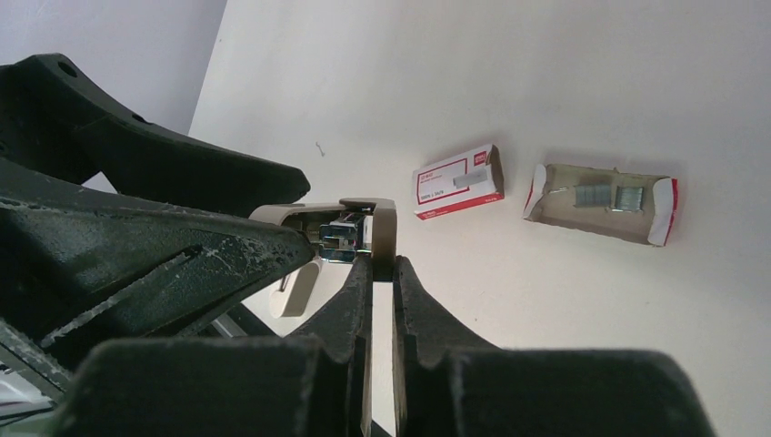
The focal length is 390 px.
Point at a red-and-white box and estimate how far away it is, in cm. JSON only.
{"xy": [456, 184], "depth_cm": 27.6}
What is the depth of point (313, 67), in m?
0.441
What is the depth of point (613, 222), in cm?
22.3
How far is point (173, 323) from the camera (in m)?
0.130
